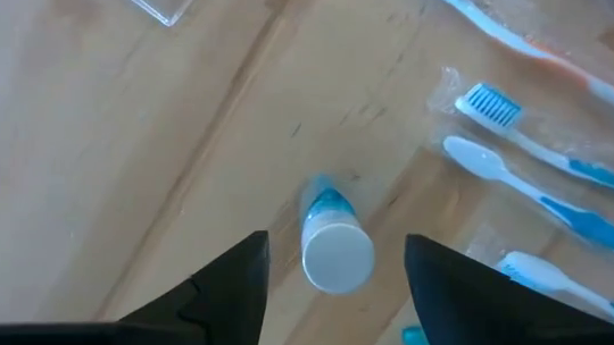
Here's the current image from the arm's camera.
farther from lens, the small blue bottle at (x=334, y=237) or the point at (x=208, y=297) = The small blue bottle at (x=334, y=237).
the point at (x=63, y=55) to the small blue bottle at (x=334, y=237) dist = 188 mm.
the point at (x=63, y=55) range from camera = 200 mm.
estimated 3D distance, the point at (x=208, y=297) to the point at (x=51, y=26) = 207 mm.
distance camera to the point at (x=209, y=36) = 197 mm.
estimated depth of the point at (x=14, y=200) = 208 mm.
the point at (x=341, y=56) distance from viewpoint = 195 mm.
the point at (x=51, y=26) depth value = 199 mm.
